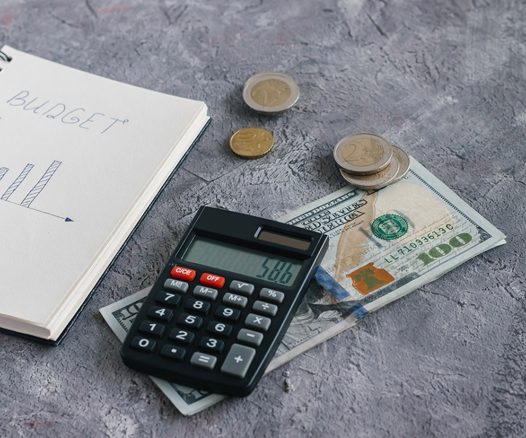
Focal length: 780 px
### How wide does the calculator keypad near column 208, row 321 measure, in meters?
0.048 m.

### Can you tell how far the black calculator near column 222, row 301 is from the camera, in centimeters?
28.8 cm.

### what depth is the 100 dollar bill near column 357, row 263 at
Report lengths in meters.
0.308 m.

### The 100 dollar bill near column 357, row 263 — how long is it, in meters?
0.144 m.

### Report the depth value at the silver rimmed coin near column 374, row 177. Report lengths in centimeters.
33.6 cm.

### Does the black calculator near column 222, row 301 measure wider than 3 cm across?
Yes.

